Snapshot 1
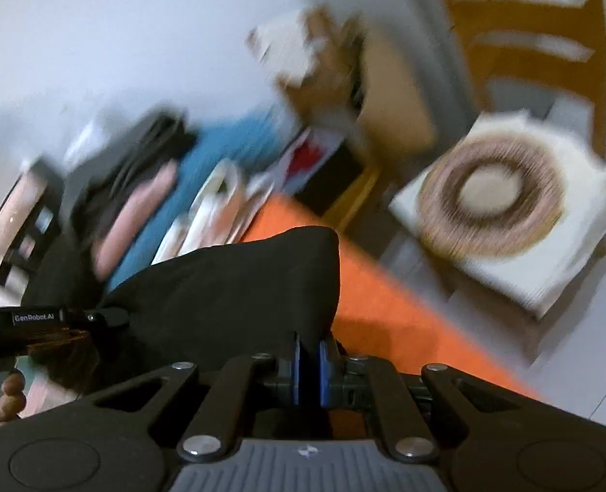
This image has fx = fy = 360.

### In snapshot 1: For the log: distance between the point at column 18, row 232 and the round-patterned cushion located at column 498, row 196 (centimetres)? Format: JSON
{"answer_cm": 121.5}

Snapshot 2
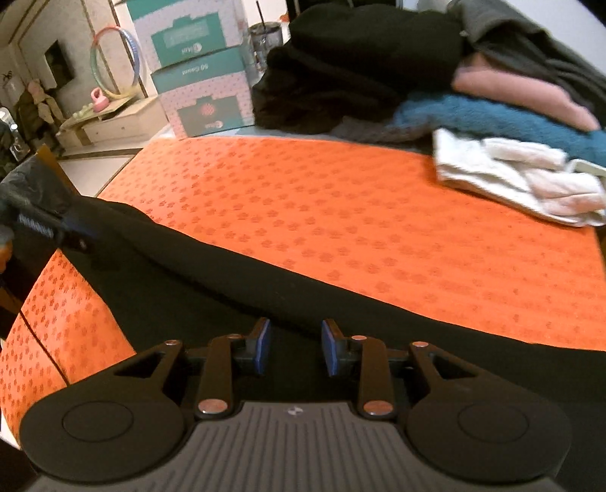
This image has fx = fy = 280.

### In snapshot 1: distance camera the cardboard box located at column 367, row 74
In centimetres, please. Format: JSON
{"answer_cm": 76.3}

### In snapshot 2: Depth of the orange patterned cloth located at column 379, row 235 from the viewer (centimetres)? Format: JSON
{"answer_cm": 27.3}

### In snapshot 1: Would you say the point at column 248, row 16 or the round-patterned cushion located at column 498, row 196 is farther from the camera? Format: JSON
{"answer": "point at column 248, row 16"}

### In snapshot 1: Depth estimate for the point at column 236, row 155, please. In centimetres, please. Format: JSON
{"answer_cm": 49.9}

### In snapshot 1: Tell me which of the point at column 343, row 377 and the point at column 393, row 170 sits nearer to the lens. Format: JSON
{"answer": "point at column 343, row 377"}

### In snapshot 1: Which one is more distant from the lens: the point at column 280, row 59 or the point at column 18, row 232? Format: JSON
{"answer": "point at column 280, row 59"}

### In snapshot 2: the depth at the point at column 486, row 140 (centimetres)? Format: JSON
{"answer_cm": 25.9}

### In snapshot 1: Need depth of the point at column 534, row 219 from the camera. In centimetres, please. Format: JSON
{"answer_cm": 60.1}

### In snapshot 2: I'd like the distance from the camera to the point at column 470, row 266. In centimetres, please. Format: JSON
{"answer_cm": 23.6}

